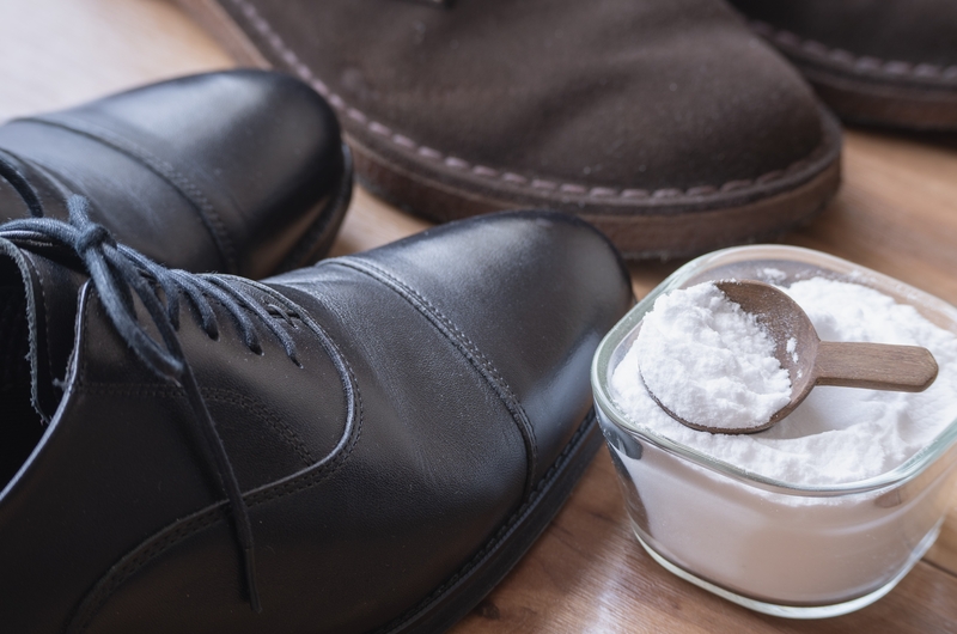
How far is the wooden scoop from where the picture was taken? A rough figure will do. Reply in plain English.
Answer:
36 cm.
Would a 2 cm slot accommodate the wooden scoop widthwise? (Y/N)
Answer:
N
Distance between the wooden scoop located at <821, 354> and the black dress shoe toe cap located at <519, 308> please
A rough figure will do. Reply in plain English.
Answer:
It's about 10 cm.
